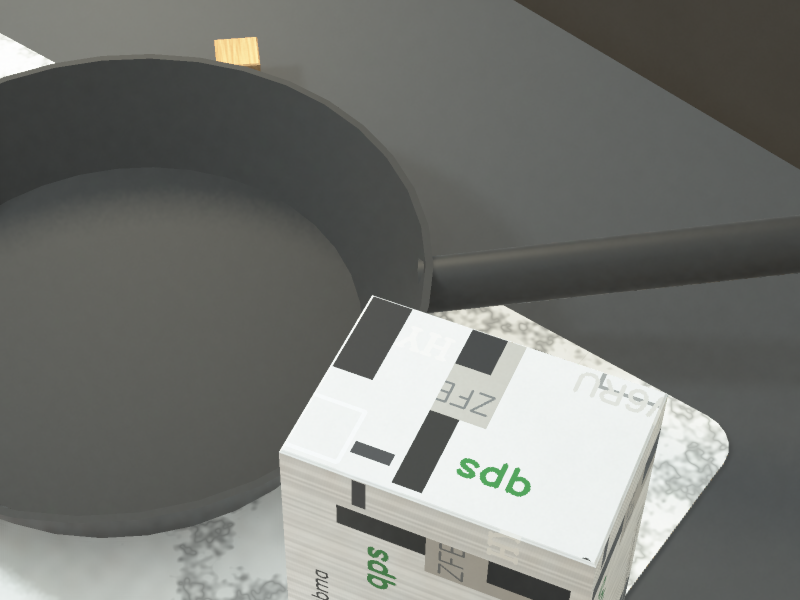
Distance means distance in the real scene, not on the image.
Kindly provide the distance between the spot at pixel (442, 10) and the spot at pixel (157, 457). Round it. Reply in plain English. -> That's roughly 0.29 m.
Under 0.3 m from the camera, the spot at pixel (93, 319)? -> Nope
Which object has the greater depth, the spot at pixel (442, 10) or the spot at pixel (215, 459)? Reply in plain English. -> The spot at pixel (442, 10) is further away.
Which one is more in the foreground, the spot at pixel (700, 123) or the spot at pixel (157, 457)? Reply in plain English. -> The spot at pixel (157, 457) is closest.
